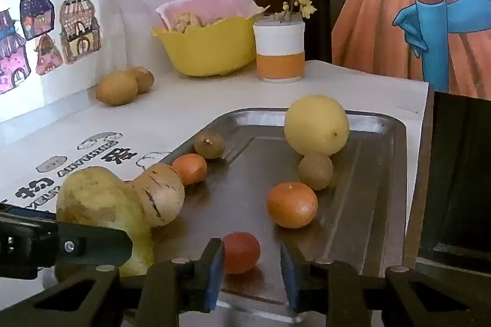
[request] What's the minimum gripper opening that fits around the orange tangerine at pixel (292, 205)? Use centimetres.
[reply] ~3.2 centimetres.
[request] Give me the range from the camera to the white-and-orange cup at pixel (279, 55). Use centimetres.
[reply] ~51.5 centimetres.
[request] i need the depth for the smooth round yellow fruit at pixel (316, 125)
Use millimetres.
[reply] ~275 millimetres.
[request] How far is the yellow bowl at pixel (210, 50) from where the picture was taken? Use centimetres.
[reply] ~53.7 centimetres.
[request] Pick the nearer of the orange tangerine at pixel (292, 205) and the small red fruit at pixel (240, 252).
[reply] The small red fruit.
